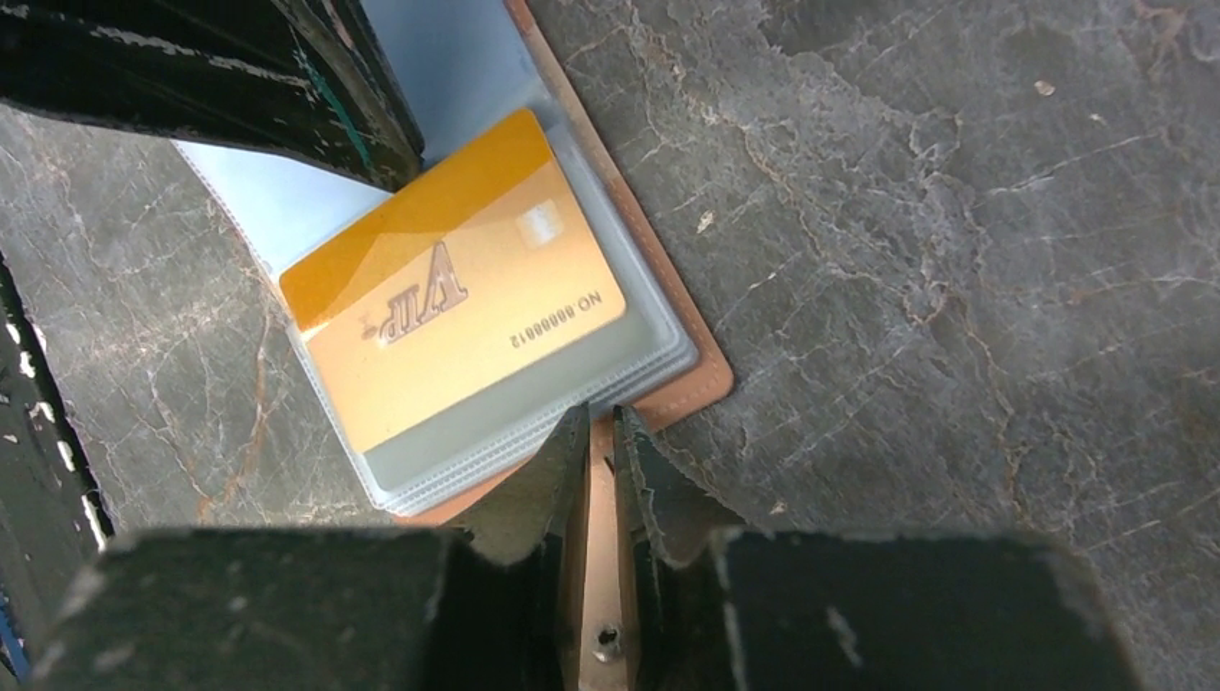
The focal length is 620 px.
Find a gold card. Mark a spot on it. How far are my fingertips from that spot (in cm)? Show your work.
Where the fingertips would meet: pixel (600, 417), depth ≈ 15.0 cm
Gold card: pixel (463, 281), depth ≈ 15.4 cm
Forward = object depth - fingertip depth = 15.4 - 15.0 = 0.4 cm
Right of the fingertips ≈ -3.4 cm
Down from the fingertips ≈ -3.3 cm
Distance = √(forward² + right² + down²) = √(0.4² + (-3.4)² + (-3.3)²) = 4.8 cm
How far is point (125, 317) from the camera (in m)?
0.200
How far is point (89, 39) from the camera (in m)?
0.104
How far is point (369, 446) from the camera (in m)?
0.164
